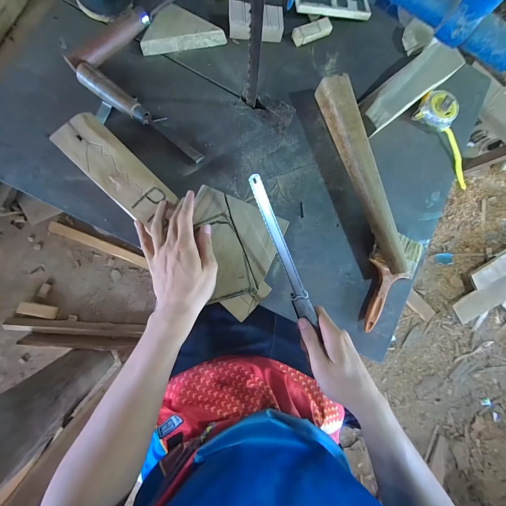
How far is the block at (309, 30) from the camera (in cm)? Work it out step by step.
Edge pixels: (291, 39), (332, 24)
True span: about 8.2 cm
Apparent span = sqrt((332 - 291)^2 + (39 - 24)^2) = 44 px
Focal length: about 230 px
Depth = focal length * true span / apparent span = 230 * 8.2 / 44 = 42.9 cm
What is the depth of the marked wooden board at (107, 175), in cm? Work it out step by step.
Edge pixels: (63, 124), (155, 212)
True span: about 19.5 cm
Apparent span = sqrt((155 - 63)^2 + (212 - 124)^2) = 127 px
Depth = focal length * true span / apparent span = 230 * 19.5 / 127 = 35.3 cm
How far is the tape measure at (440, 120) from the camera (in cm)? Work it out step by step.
Edge pixels: (413, 114), (466, 188)
True span: about 17.9 cm
Apparent span = sqrt((466 - 413)^2 + (188 - 114)^2) = 91 px
Depth = focal length * true span / apparent span = 230 * 17.9 / 91 = 45.2 cm
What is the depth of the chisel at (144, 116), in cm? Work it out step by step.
Edge pixels: (76, 67), (199, 163)
True span: about 25.6 cm
Apparent span = sqrt((199 - 76)^2 + (163 - 67)^2) = 156 px
Depth = focal length * true span / apparent span = 230 * 25.6 / 156 = 37.7 cm
